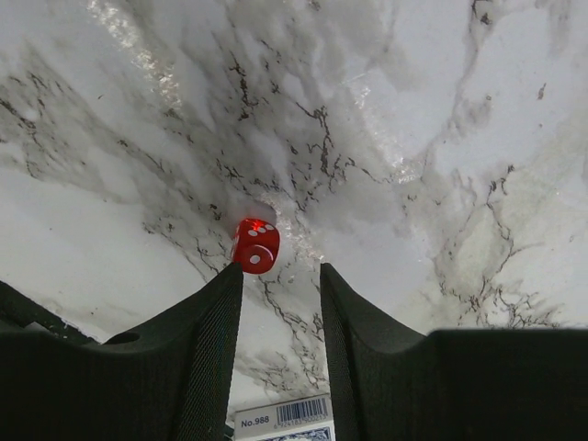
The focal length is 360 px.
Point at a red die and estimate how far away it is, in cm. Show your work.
Position in the image: (255, 245)
Edge pixels: (249, 272), (262, 221)
Span in the image = sqrt((262 - 249)^2 + (272 - 221)^2) = 53 px
True span: about 2.2 cm
Distance from the camera = focal length * true span / span in the image = 360 * 2.2 / 53 = 14.9 cm
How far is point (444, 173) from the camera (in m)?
0.158
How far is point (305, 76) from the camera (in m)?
0.129
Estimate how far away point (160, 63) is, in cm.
12.1
